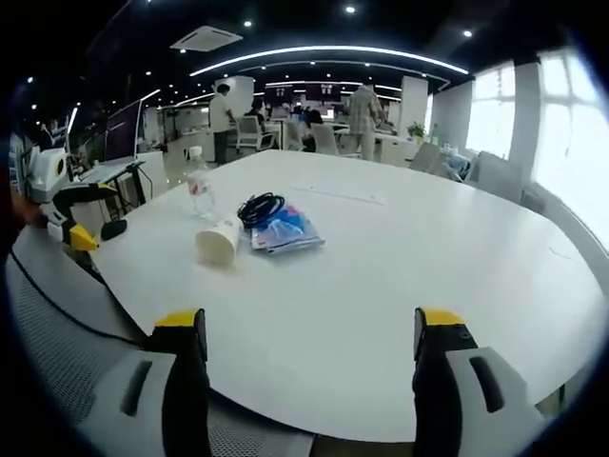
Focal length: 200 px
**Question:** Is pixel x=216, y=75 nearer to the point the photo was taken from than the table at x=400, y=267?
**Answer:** no

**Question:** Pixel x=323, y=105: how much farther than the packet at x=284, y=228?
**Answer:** I'd say 2567 mm.

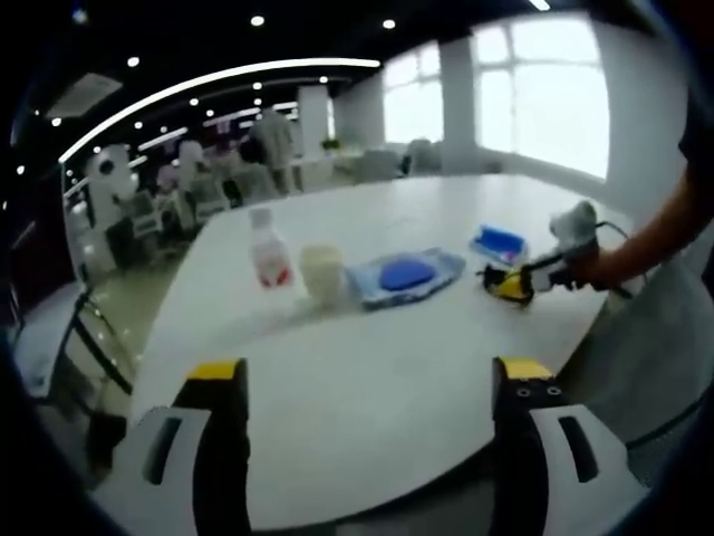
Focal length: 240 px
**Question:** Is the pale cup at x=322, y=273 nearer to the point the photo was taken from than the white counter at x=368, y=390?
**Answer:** no

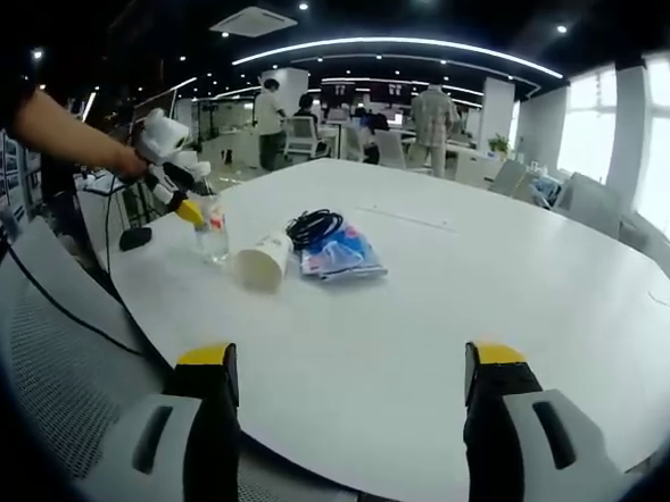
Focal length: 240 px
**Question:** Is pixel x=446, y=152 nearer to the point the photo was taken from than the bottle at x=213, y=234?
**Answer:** no

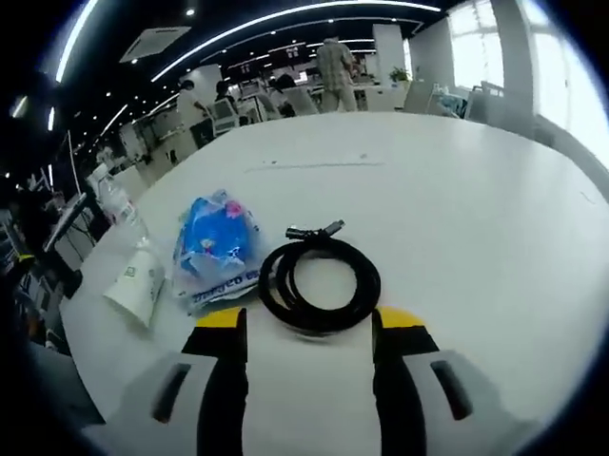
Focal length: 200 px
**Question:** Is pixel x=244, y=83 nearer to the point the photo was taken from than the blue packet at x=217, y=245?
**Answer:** no

